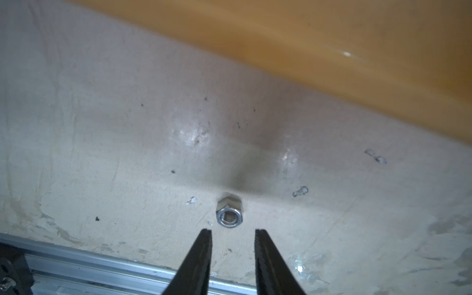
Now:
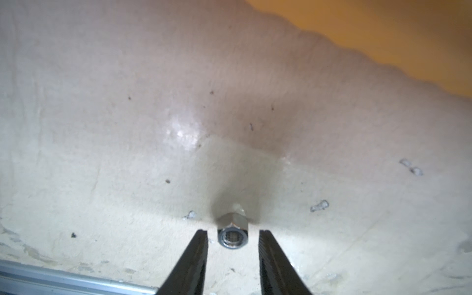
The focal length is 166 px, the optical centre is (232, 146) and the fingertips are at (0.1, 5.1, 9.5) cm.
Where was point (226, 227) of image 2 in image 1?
[223, 209]
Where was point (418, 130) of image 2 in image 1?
[377, 125]
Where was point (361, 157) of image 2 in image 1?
[331, 148]
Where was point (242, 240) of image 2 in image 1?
[237, 220]
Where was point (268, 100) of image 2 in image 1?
[250, 104]
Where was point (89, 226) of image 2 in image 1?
[109, 210]
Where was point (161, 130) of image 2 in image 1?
[167, 129]
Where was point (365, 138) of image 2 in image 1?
[332, 132]
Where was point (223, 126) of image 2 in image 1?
[215, 125]
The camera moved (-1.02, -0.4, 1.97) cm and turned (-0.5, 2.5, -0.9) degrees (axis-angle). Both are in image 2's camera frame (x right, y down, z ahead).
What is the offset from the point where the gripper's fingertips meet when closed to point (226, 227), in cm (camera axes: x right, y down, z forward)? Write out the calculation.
Same point in image 1: (223, 209)
Lens distortion: small
Without the rotation = (223, 209) rotated by (0.5, -2.5, 0.9) degrees = (215, 207)
Disparity in y = 207 − 227 = -20 px
Pixels from centre = 207 − 146 = 61 px
Depth = (focal length × move down − pixels from centre × move ahead) ÷ disparity = (166 × (-0.4) − 61 × 1.97) ÷ (-20) = (-66.4 − 120.17) ÷ (-20) = -186.57 ÷ (-20) = 9.3 cm
Right of the camera ≈ -0.3 cm
Down from the camera ≈ 4.2 cm
Offset = (right, down, depth) − fingertips = (-0.3, 4.2, 9.3) − (0.1, 5.1, 9.5) = (-0.4, -0.9, -0.2) cm
Would closing now pinch that exact spot? yes
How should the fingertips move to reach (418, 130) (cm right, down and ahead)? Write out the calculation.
Same point in image 1: (377, 125)
Lens distortion: small
Without the rotation = (377, 125) rotated by (0.5, -2.5, 0.9) degrees = (365, 126)
Disparity in x = 365 − 418 = -53 px
Pixels from centre = 365 − 232 = 133 px
Depth = (focal length × move right − pixels from centre × move ahead) ÷ disparity = (166 × (-1.02) − 133 × 1.97) ÷ (-53) = (-169.32 − 262.01) ÷ (-53) = -431.33 ÷ (-53) = 8.1 cm
Right of the camera = (x − centre x) × depth ÷ focal length = (418 − 232) × 8.1 ÷ 166 = 9.1 cm
Down from the camera = (y − centre y) × depth ÷ focal length = (130 − 146) × 8.1 ÷ 166 = -0.8 cm
Offset = (right, down, depth) − fingertips = (9.1, -0.8, 8.1) − (0.1, 5.1, 9.5) = (9.0, -5.9, -1.4) cm
Would closing now pinch that exact spot? no
